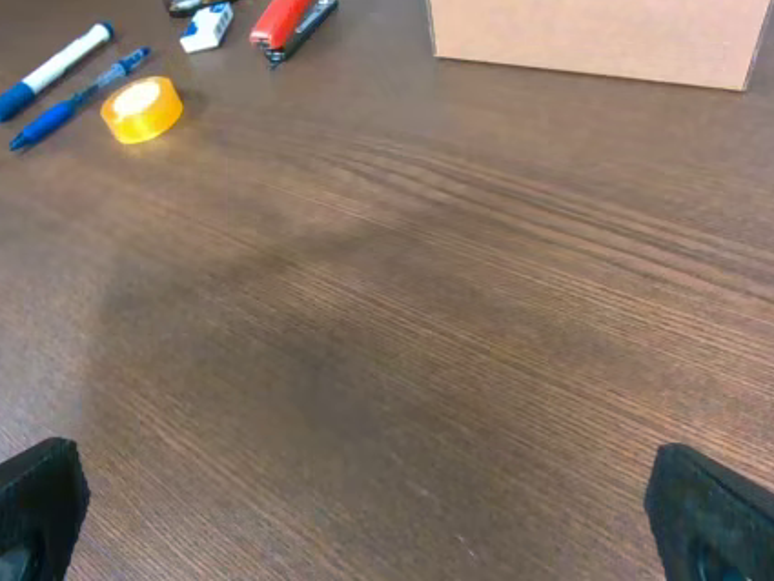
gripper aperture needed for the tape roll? 5.3 cm
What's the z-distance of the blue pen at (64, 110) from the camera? 46.8 cm
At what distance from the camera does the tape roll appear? 41.7 cm
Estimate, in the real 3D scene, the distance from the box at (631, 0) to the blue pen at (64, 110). 41.3 cm
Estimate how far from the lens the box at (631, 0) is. 32.2 cm
